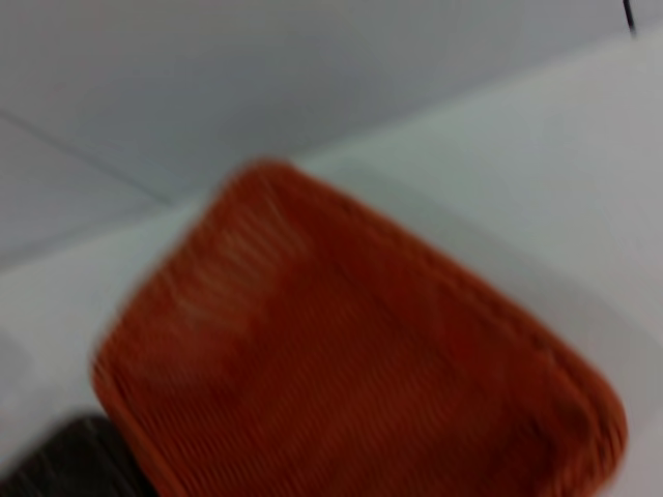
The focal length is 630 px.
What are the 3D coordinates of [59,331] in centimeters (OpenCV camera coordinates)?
(-26.9, 7.9, 61.1)

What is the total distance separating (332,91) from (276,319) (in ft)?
0.601

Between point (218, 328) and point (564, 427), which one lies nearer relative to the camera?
point (564, 427)

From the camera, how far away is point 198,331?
47.9cm

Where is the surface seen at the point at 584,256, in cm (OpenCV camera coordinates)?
(16.5, 0.4, 42.5)

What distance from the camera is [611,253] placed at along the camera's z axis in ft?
1.368

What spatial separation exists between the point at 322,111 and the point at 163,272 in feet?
0.587

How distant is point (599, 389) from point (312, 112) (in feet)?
0.984

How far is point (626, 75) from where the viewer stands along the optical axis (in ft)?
1.499

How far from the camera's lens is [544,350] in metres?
0.341

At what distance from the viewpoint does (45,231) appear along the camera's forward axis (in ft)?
2.000

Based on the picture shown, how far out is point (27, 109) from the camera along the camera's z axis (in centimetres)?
43.9

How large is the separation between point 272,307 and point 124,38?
0.722 feet

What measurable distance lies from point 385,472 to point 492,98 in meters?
0.297

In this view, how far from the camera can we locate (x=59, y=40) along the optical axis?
0.389 metres

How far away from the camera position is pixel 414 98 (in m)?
0.509

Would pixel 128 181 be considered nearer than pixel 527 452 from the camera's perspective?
No

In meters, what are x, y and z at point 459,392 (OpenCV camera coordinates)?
(0.079, 0.094, 0.413)

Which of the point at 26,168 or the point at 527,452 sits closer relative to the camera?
the point at 527,452

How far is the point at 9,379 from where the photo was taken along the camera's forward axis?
613 mm

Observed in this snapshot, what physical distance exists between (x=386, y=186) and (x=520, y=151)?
0.110 meters
